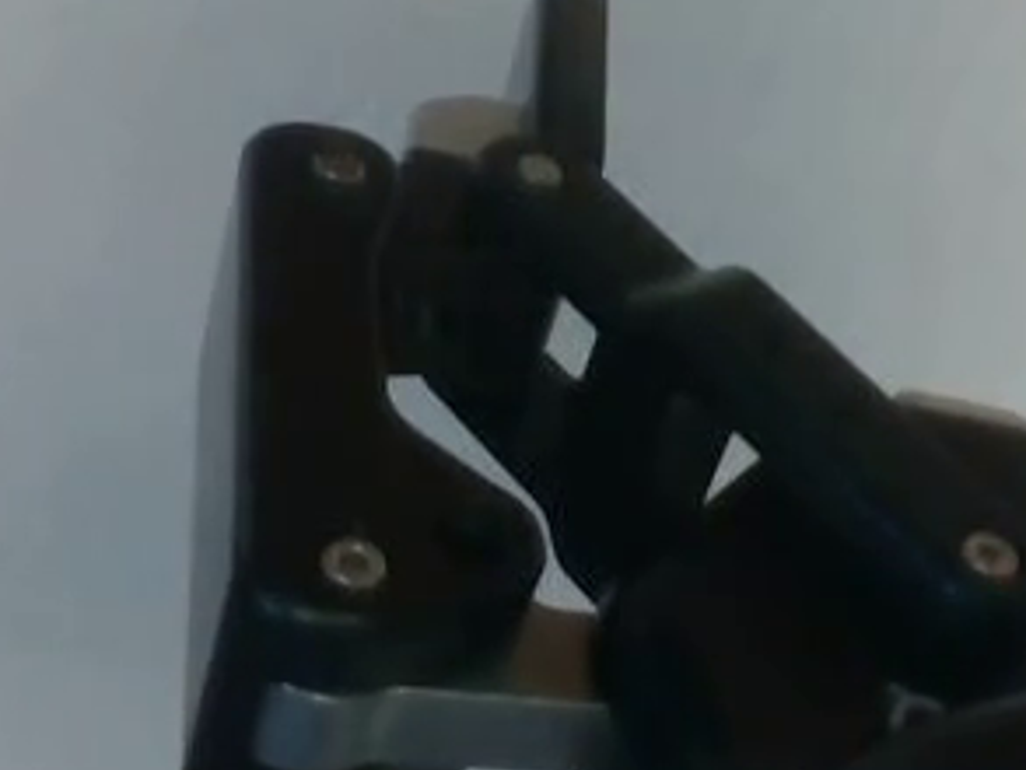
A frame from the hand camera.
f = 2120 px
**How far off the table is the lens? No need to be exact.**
0.33 metres

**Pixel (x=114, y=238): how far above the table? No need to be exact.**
0.00 metres

